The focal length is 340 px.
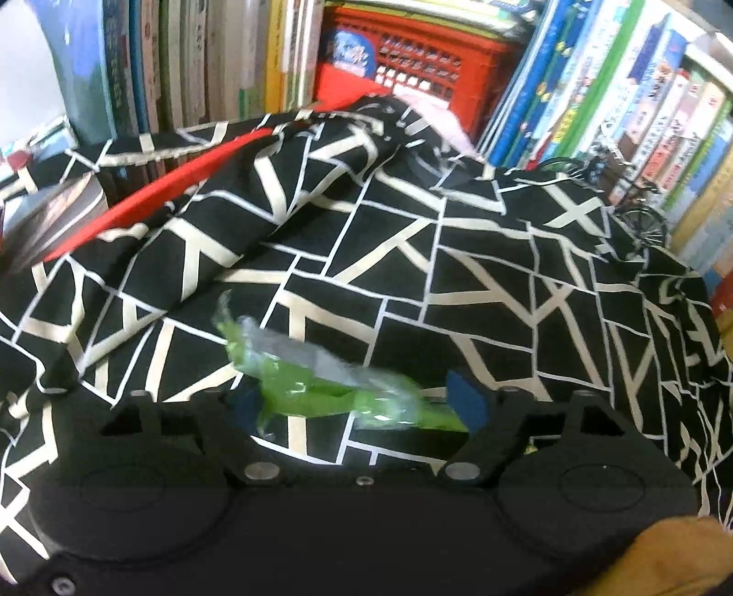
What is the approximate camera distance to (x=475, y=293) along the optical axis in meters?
0.24

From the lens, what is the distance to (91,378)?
0.526 feet

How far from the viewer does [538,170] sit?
0.973 ft

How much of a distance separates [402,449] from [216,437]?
12.4 centimetres

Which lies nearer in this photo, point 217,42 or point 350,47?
point 217,42

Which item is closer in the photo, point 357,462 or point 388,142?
point 357,462

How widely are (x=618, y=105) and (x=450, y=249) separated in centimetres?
24.1

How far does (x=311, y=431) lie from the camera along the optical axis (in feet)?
0.56

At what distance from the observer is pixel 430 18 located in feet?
0.84

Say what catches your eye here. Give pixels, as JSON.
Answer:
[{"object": "green wrapper", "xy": [315, 390]}]

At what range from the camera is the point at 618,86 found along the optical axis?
0.715ft

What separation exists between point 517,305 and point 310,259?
0.504ft

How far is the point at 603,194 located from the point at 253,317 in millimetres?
334

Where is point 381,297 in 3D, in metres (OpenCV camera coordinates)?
(0.011, 0.005, 0.224)

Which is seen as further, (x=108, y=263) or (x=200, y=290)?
(x=200, y=290)

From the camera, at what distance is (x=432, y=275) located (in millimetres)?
241

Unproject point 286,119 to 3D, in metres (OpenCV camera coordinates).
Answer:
(-0.065, -0.141, 0.255)

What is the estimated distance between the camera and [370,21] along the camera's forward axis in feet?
0.99
